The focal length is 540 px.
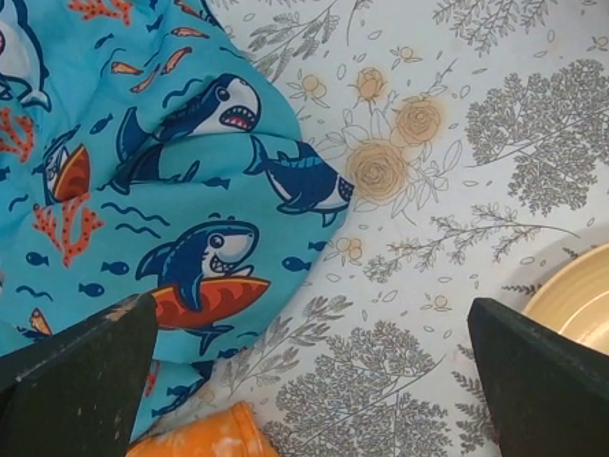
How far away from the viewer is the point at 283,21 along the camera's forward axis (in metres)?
0.356

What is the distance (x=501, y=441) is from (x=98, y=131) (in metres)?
0.279

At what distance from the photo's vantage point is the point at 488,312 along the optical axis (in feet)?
0.443

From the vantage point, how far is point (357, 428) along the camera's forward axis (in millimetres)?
353

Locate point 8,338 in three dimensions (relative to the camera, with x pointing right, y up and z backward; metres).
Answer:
(-0.190, -0.071, -0.346)

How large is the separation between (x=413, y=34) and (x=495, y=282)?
0.163 metres

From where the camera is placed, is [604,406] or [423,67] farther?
[423,67]

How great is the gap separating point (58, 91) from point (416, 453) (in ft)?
1.098

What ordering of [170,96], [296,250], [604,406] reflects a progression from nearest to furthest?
1. [604,406]
2. [170,96]
3. [296,250]

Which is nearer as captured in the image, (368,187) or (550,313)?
(550,313)

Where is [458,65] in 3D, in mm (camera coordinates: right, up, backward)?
(96, 101, -334)

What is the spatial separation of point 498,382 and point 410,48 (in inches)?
10.33

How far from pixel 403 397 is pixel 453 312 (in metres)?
0.065

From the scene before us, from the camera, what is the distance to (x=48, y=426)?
0.299 feet

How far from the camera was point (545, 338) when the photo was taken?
10.8cm

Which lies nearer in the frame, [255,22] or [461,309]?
[461,309]

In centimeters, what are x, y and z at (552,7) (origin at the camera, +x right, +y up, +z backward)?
(15.0, 13.3, -32.2)

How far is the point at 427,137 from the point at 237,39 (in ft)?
0.465

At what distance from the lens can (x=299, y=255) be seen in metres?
0.335

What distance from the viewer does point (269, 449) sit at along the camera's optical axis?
337 millimetres

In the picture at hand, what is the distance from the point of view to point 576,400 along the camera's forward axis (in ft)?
0.287

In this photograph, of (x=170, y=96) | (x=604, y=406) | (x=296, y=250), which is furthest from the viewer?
(x=296, y=250)

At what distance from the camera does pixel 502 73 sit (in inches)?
12.95
